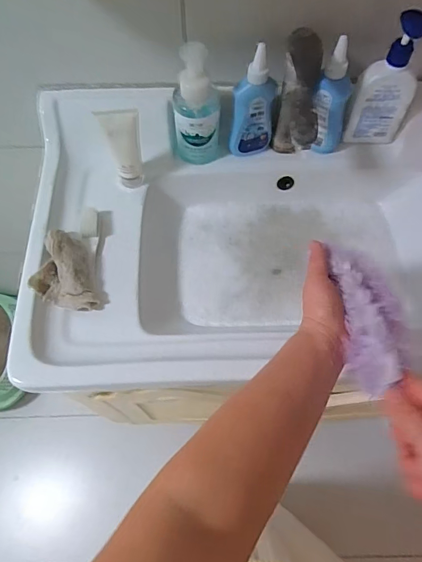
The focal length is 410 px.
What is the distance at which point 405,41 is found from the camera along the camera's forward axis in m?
0.545

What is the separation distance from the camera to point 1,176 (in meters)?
1.367

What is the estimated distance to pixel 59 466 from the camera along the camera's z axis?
1398mm

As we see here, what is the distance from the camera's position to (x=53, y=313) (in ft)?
1.827

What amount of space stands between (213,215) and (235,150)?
0.118 metres

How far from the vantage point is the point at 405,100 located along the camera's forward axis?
0.611 meters

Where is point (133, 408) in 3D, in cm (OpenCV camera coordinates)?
(-14.1, 23.3, 74.1)

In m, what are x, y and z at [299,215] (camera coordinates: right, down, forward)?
(0.160, -0.118, 0.733)

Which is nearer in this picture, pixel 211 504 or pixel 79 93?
pixel 211 504

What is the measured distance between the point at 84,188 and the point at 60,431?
1027 millimetres

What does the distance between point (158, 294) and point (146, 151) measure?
0.299 metres

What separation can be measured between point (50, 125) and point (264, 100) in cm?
33.7

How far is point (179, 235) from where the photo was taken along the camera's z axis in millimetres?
705

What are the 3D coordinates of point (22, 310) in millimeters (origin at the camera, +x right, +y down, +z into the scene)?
(-251, 39, 539)

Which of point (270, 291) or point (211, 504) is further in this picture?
point (270, 291)

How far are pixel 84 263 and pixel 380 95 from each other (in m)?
0.504

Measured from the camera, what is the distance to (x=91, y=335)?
570mm

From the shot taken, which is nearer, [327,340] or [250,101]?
[327,340]

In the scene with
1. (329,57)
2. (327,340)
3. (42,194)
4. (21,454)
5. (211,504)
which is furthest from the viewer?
(21,454)

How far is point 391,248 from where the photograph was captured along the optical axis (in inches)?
28.21

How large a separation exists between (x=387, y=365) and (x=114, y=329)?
1.223 ft

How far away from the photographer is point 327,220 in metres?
0.747

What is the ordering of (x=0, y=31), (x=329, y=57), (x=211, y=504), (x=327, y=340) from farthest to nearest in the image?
1. (x=0, y=31)
2. (x=329, y=57)
3. (x=327, y=340)
4. (x=211, y=504)
